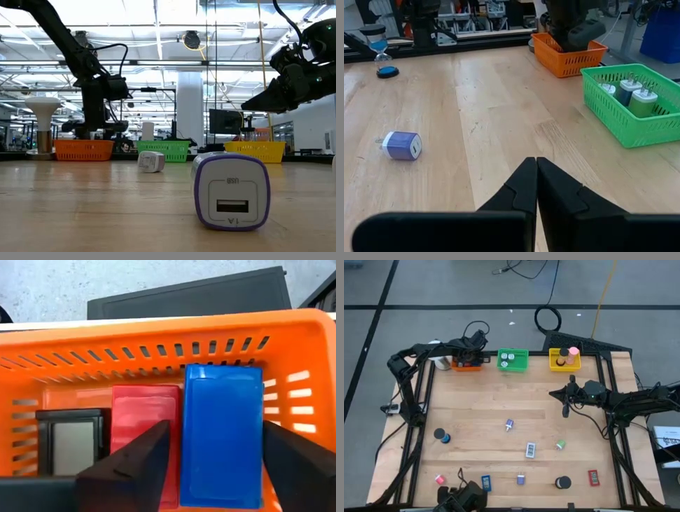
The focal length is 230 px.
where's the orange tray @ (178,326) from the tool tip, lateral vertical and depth 1.5 centimetres to the left; 4.9 centimetres up; 1.8 centimetres back
